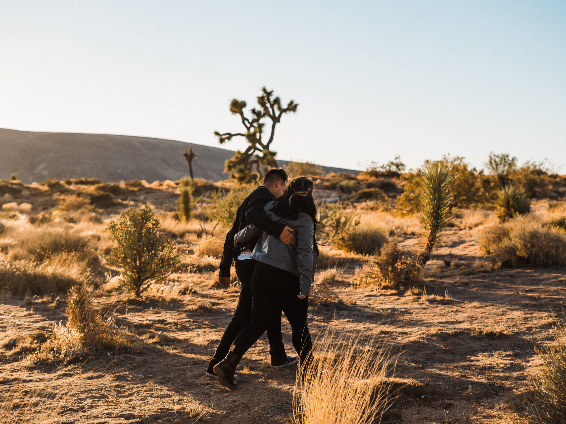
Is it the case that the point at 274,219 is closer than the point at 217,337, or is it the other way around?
the point at 274,219

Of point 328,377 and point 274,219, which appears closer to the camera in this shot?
point 328,377

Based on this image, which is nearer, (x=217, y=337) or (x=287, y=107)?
(x=217, y=337)

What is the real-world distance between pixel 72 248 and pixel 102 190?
965 inches

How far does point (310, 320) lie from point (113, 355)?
8.93ft

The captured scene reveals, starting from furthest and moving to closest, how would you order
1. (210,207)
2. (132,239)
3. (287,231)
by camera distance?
(210,207) → (132,239) → (287,231)

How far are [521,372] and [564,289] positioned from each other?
13.6 ft

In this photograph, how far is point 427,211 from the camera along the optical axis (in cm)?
885

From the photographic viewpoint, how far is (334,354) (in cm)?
409

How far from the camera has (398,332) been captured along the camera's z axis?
537 centimetres

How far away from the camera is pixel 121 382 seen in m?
3.80

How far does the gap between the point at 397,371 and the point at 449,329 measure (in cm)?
173

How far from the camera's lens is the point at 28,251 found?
405 inches

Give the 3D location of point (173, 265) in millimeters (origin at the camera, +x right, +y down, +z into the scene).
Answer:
(-1998, 976, 7475)

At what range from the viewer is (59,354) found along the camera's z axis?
4.43 m

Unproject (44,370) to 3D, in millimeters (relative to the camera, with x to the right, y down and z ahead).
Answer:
(-2364, 1580, 4058)

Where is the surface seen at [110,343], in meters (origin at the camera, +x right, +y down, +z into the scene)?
(-1.99, 1.52, 4.71)

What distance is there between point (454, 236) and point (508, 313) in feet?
28.6

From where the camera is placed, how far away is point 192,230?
16.0 m

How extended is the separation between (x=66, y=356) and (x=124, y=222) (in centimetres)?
315

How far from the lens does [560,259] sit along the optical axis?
882cm

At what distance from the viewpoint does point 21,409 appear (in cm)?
309

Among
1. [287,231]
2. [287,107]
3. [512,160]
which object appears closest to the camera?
[287,231]
